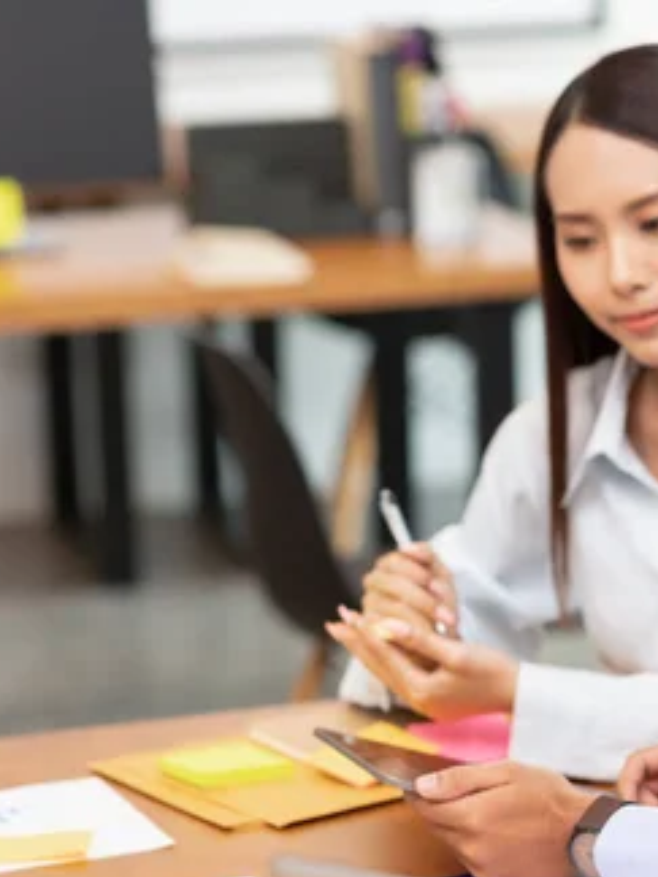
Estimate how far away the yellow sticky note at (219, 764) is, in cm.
215.2
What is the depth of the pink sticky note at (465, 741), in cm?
225.6
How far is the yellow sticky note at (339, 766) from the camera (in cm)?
214.6
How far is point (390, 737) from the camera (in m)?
2.22
